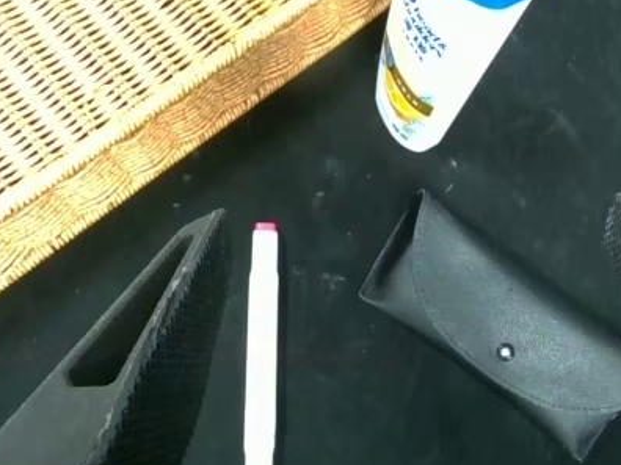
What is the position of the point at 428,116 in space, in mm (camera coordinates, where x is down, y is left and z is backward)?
(-62, -63, -264)

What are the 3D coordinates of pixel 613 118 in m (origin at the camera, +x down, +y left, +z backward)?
(-0.078, -0.205, -0.318)

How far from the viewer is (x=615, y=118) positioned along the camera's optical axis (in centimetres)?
31.8

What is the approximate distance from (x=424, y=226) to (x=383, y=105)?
8.2cm

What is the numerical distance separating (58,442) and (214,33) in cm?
29.6

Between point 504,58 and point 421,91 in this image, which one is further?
point 504,58

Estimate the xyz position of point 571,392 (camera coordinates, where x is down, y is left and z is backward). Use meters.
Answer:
(0.085, -0.139, -0.252)

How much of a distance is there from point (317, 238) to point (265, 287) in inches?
1.66

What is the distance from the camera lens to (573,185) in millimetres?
308

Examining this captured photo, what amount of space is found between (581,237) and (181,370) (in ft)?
0.933

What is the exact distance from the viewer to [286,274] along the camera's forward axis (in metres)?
0.300

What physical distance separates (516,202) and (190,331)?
0.260 metres

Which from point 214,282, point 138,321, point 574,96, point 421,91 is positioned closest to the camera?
point 138,321

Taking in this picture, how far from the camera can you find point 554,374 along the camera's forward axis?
25.3cm

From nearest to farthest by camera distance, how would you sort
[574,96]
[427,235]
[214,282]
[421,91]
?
[214,282] < [421,91] < [427,235] < [574,96]

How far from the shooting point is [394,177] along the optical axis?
12.24 inches

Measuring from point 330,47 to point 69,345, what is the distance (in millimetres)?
232

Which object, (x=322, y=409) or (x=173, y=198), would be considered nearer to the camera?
(x=322, y=409)

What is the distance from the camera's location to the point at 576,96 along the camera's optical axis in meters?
0.322

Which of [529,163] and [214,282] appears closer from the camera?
[214,282]

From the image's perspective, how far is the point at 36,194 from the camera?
24.4 cm

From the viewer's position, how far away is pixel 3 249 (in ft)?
0.877

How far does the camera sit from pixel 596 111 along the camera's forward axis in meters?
0.319
